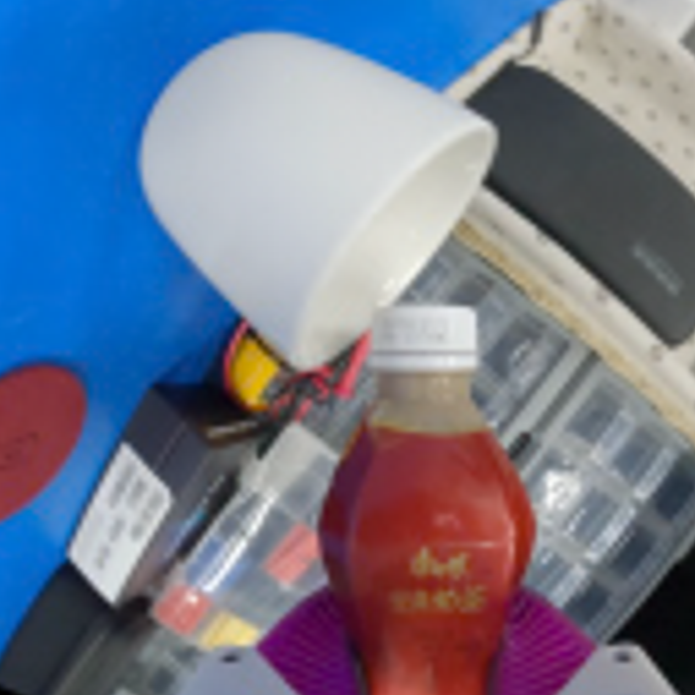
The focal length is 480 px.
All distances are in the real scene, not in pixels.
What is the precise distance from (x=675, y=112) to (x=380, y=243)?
0.37 metres

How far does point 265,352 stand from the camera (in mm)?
273

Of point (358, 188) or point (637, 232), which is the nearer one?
point (358, 188)

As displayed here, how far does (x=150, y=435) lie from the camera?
0.24 meters

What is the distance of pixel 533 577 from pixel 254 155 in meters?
0.36

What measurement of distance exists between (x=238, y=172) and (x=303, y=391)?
22.9cm

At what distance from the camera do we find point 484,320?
0.36 meters

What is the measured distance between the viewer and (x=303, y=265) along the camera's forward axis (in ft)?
0.32

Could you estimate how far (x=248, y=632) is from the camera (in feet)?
1.00

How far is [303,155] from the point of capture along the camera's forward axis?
0.316 feet

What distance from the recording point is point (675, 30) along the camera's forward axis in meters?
0.26

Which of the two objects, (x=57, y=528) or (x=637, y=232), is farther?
(x=637, y=232)

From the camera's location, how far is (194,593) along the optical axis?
0.30 m

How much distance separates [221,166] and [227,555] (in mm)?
272

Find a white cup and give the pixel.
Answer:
(314, 172)

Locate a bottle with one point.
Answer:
(435, 555)

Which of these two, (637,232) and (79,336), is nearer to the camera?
(79,336)

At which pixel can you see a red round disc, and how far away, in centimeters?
(13, 435), 15.4 centimeters

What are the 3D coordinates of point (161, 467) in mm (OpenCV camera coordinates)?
(-103, 62, 241)

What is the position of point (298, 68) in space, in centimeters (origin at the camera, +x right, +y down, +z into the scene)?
(-1.5, -7.0, 10.6)
